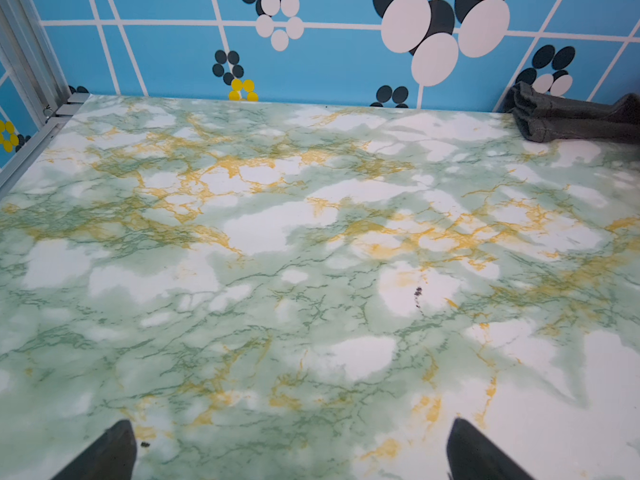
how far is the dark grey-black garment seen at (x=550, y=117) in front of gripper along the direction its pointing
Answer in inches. 12 in
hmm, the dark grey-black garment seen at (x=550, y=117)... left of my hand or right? Right
